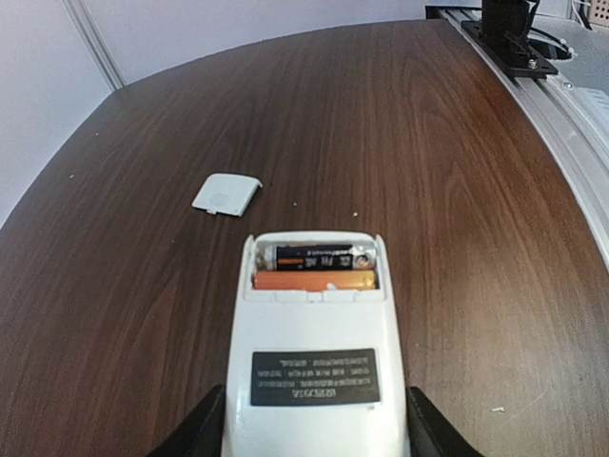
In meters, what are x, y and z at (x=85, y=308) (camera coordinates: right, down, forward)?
(-0.173, 0.054, 0.198)

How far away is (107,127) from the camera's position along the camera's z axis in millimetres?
432

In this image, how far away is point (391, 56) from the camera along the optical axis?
340mm

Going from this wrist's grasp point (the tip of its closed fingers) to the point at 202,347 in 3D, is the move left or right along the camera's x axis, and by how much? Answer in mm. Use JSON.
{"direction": "left", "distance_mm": 62}

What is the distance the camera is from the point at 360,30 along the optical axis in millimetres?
430

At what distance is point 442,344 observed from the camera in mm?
137

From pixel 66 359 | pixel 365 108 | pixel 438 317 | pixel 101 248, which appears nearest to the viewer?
pixel 438 317

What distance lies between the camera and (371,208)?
198 millimetres

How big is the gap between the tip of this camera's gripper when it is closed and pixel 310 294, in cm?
3.7

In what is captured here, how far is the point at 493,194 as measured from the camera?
183 millimetres

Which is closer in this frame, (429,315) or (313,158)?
(429,315)

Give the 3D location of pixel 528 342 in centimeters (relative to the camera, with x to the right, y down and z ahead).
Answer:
(10.4, 5.0, 12.5)

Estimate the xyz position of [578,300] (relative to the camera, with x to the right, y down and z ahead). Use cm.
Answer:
(14.1, 3.3, 12.8)

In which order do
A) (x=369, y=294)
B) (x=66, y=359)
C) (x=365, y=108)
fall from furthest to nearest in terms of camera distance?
1. (x=365, y=108)
2. (x=66, y=359)
3. (x=369, y=294)

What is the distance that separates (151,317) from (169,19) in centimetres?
60.9

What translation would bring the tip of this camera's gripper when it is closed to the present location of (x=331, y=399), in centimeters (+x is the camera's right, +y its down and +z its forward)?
(0.4, -0.8, -1.2)

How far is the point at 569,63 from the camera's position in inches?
10.66

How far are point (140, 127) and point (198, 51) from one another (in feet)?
0.948

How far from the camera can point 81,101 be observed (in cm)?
52.8

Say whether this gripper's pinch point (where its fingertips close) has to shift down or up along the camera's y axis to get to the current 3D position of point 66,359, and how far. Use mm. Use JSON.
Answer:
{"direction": "down", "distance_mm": 35}

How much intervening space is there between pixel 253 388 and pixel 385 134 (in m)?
0.216

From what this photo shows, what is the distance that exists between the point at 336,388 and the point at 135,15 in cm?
75.5

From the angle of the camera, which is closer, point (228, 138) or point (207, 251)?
point (207, 251)

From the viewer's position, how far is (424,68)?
307mm

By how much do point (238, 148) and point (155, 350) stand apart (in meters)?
0.185

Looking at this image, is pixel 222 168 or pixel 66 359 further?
pixel 222 168

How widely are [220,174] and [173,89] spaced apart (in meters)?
0.311
